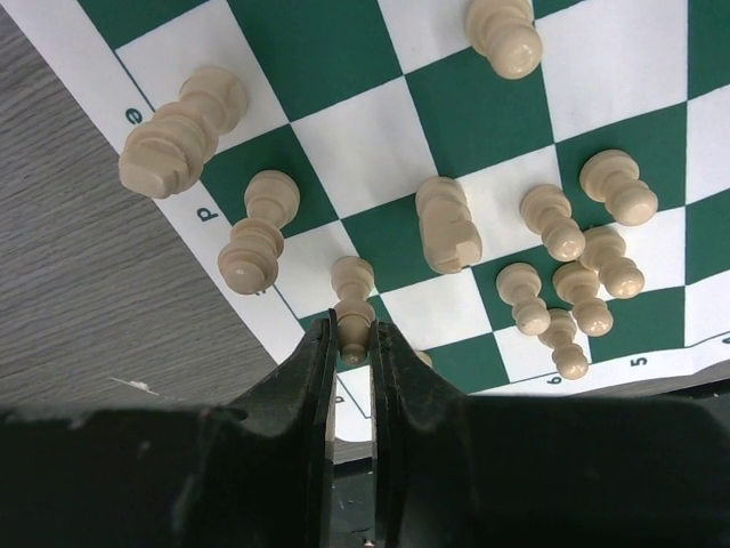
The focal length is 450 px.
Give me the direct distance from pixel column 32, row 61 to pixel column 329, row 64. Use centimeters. The distance is about 8.6 centimetres.
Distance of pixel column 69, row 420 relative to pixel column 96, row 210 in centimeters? I'd say 15.0 centimetres.
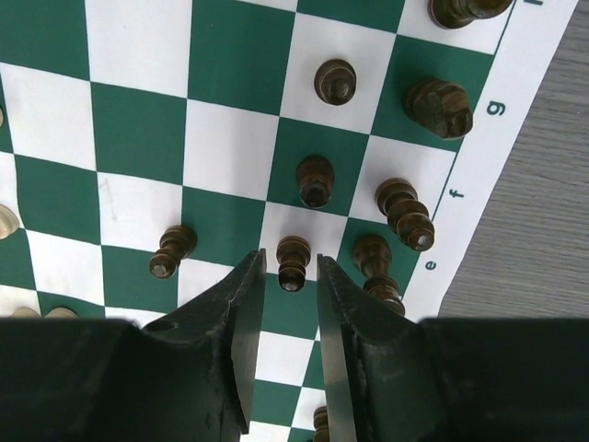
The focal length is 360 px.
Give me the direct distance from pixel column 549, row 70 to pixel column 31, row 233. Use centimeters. The distance is about 23.2 centimetres.
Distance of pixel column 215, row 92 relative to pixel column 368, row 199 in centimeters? I'd say 7.7 centimetres.
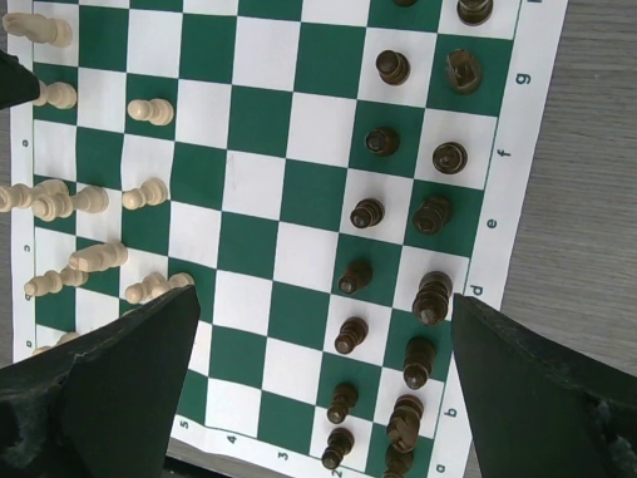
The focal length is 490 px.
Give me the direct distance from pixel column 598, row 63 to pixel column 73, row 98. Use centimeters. The distance is about 30.3 centimetres.
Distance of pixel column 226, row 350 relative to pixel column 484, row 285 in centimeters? I'd say 16.6 centimetres.
